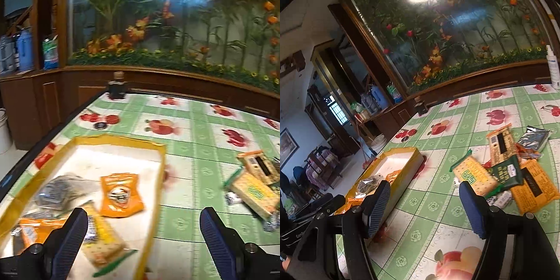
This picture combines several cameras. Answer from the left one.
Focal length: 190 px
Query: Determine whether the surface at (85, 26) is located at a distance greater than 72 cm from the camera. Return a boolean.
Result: true
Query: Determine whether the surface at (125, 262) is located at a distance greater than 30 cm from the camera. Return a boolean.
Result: false
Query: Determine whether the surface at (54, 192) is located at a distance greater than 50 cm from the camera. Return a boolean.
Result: false
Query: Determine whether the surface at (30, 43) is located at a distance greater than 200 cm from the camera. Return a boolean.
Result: false
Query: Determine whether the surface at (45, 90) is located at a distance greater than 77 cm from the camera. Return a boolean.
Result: true
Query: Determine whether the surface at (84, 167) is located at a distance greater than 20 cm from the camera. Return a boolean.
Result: true
